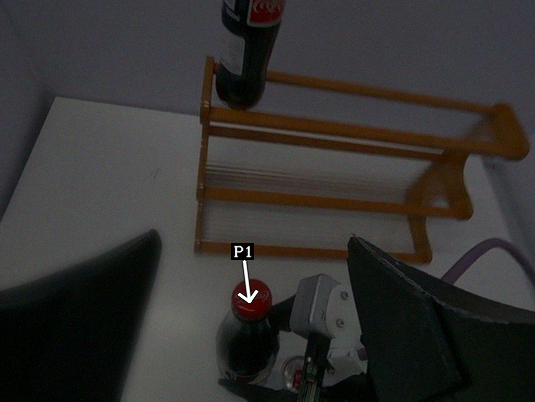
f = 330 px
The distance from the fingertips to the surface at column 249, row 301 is 7.8 centimeters.
